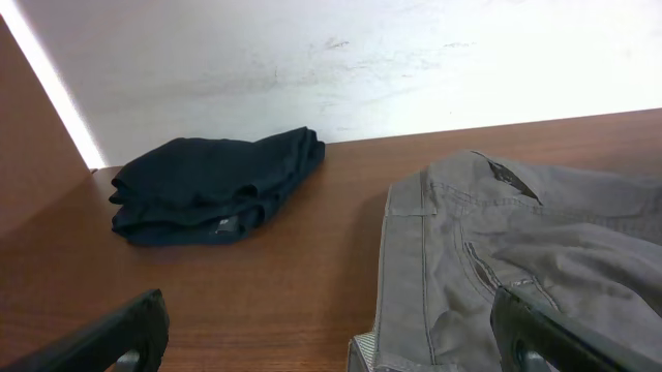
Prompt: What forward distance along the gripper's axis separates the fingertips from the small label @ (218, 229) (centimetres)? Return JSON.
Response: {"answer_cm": 27.7}

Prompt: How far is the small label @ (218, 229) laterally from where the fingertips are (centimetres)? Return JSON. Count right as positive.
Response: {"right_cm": -14.0}

